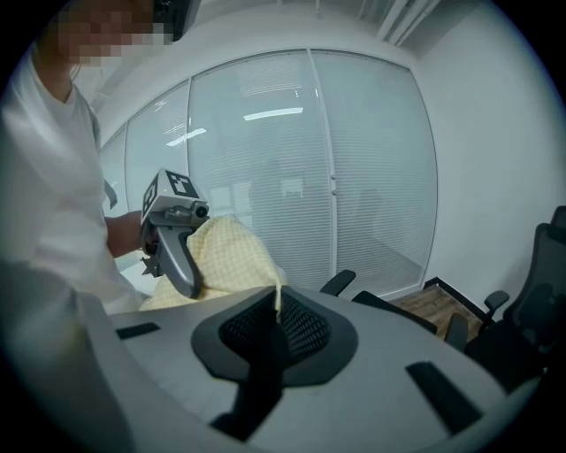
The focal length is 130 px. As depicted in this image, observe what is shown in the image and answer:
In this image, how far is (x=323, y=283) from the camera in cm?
103.9

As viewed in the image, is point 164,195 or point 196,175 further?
point 196,175

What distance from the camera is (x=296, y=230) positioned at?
3.156 ft

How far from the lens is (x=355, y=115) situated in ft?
2.448

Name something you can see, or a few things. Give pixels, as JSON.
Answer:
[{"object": "clothing", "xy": [276, 296]}]

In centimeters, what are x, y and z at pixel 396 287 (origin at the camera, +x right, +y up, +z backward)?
(114.0, -63.1, -100.9)

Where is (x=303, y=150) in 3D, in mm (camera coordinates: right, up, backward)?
(148, 504, -843)

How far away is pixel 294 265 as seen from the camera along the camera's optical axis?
3.354 ft

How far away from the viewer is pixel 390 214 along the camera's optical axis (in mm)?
877

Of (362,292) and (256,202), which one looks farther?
(256,202)

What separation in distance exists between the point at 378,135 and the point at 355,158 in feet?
0.957

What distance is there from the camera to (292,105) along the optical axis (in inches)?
30.44

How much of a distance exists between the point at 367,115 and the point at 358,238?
955 millimetres

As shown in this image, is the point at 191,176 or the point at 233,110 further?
the point at 191,176

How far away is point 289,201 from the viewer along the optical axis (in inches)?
36.34

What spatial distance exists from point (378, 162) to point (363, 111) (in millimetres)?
416

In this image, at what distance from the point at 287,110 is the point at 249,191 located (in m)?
0.661

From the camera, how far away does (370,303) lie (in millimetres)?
625
